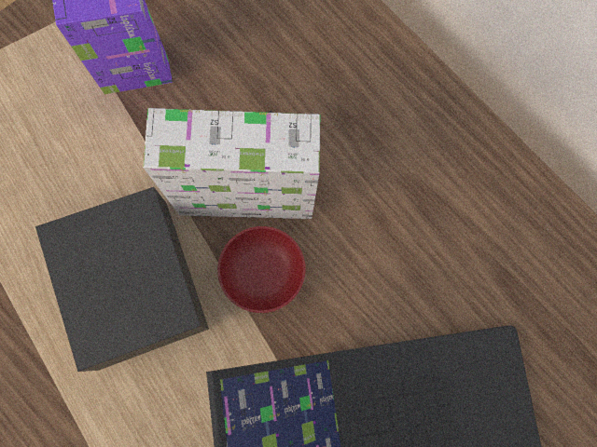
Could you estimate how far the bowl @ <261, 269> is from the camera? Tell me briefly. Close to 76.2 cm.
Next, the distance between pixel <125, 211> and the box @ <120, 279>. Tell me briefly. About 7.8 cm.
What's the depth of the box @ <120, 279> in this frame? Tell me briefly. 68.5 cm or so.
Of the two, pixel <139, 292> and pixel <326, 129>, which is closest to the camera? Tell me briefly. Pixel <139, 292>.
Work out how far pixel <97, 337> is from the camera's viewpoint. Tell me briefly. The camera is 67.1 cm from pixel <97, 337>.
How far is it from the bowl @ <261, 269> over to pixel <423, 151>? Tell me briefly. They're about 26.6 cm apart.
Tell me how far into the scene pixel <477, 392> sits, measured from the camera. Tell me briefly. Estimated at 72.6 cm.
